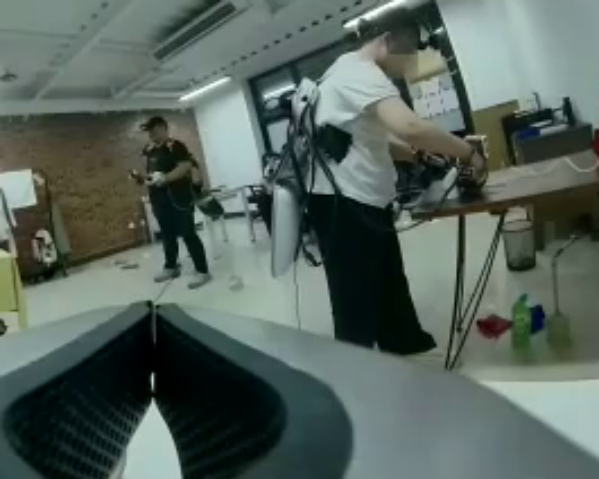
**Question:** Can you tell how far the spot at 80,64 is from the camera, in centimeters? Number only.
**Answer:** 328.7

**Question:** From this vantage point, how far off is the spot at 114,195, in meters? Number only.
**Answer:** 4.683

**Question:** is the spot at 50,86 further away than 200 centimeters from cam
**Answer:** yes

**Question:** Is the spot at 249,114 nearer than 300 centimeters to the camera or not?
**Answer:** no

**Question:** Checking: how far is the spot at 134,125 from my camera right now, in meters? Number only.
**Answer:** 4.900

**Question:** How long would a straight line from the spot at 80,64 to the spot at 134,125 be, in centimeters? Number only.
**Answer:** 165.3

